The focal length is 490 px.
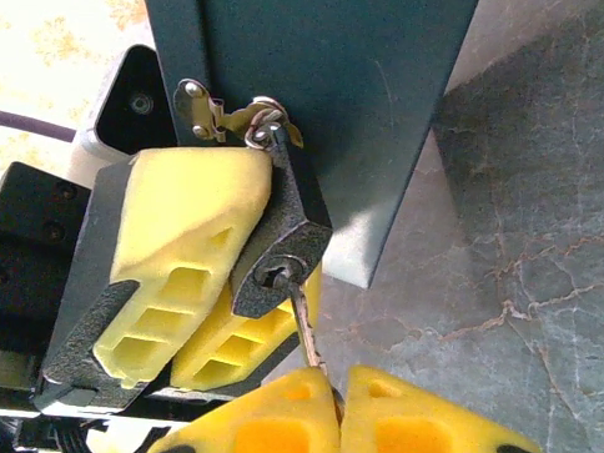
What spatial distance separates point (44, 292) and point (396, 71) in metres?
0.117

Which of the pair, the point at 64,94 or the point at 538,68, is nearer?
the point at 538,68

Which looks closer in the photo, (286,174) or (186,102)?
(286,174)

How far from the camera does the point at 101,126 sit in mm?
174

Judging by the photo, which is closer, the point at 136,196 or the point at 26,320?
the point at 136,196

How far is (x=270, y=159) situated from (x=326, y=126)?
24mm

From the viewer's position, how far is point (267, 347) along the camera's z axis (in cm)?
13.3

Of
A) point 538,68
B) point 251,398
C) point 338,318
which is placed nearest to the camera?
point 251,398

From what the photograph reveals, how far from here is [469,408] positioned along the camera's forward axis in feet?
0.574

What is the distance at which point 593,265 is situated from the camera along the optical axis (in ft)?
0.459

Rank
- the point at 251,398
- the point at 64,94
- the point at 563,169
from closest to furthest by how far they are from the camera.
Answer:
the point at 251,398 → the point at 563,169 → the point at 64,94

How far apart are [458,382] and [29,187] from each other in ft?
0.532

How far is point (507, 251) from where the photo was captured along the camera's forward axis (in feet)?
0.582

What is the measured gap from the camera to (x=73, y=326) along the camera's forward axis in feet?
0.377

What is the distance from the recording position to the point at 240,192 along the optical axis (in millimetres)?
107

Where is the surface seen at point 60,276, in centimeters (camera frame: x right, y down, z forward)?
(-7.2, 1.5, 15.3)

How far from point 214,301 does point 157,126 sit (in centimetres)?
9.3

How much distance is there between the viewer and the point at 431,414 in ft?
0.235

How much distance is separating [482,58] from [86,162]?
0.593ft

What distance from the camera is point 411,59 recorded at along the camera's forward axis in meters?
0.105

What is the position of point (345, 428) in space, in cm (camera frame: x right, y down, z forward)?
(0.6, 2.8, 6.9)

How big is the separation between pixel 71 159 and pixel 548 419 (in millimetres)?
185

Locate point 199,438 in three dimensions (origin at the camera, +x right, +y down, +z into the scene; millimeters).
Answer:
(-14, 29, 68)
